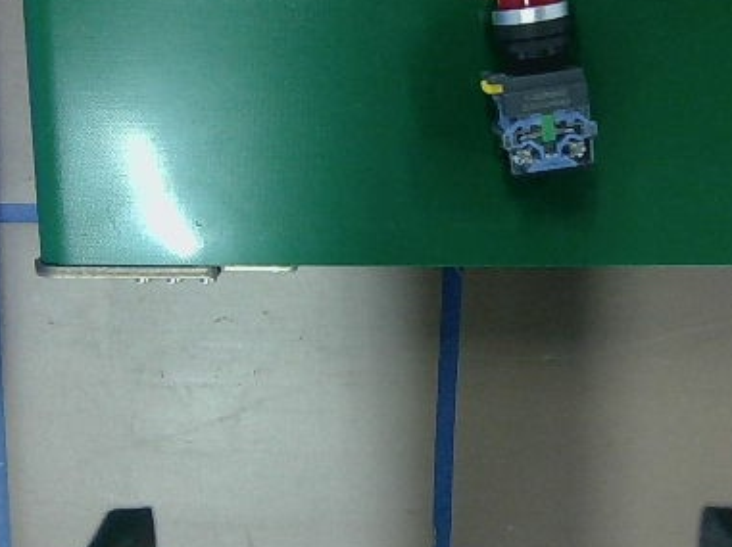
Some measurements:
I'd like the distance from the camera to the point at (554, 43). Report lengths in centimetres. 35 centimetres.
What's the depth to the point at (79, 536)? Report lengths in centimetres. About 50 centimetres from the camera.
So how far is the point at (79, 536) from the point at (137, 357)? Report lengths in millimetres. It's about 109 millimetres.
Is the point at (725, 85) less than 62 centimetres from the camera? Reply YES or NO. YES.
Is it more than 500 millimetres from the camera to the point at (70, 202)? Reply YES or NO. NO.
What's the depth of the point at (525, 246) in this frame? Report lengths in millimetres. I'd estimate 383 millimetres.
